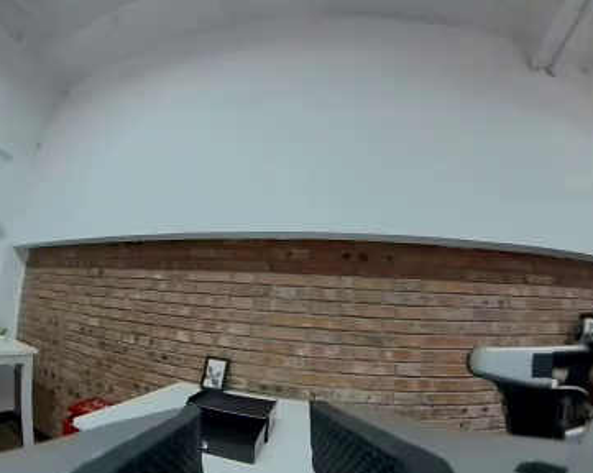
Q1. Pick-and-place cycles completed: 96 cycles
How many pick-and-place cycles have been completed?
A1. 96 cycles

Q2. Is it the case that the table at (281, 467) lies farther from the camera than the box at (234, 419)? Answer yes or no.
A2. no

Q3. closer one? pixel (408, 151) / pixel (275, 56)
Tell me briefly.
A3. Of pixel (275, 56) and pixel (408, 151), the one nearer the lens is pixel (408, 151).

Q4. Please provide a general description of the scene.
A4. The view shows an indoor room with a brick lower wall and a plain white upper wall. A white table holds a black box-like organiser and a small framed picture, and a red object is visible to the left. Part of another white table stands at the left edge, and a white and black mechanical device is at the right.

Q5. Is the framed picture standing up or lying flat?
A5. The framed picture is standing up, leaning slightly.

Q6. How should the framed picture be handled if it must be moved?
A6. Grip it gently by the edges of its frame and avoid pressing on its front surface.

